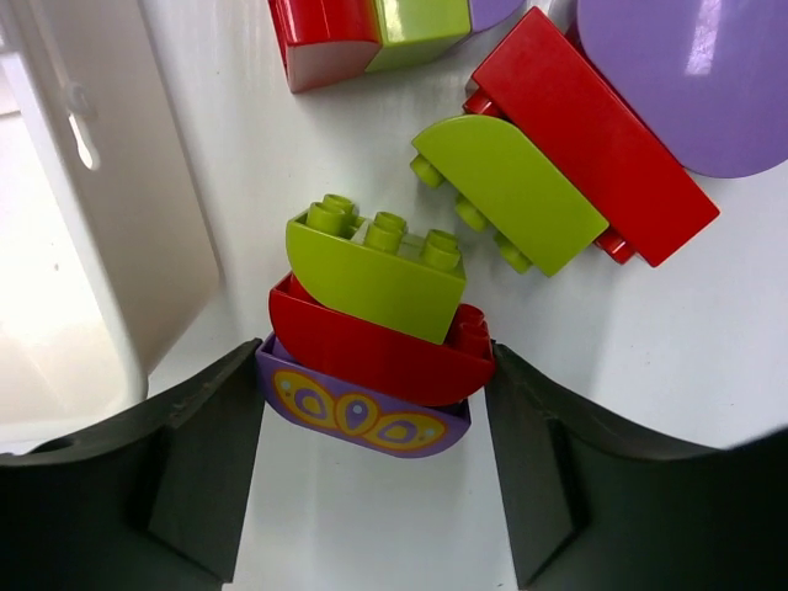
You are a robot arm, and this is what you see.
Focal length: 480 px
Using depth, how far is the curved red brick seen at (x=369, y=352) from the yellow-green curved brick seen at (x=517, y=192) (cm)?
5 centimeters
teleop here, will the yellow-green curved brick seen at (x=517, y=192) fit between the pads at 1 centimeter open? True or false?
False
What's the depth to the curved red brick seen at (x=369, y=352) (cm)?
13 centimeters
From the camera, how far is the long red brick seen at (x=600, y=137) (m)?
0.11 meters
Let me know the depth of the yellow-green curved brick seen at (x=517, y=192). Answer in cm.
11 centimeters
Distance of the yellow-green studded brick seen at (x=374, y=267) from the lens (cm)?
12 centimeters
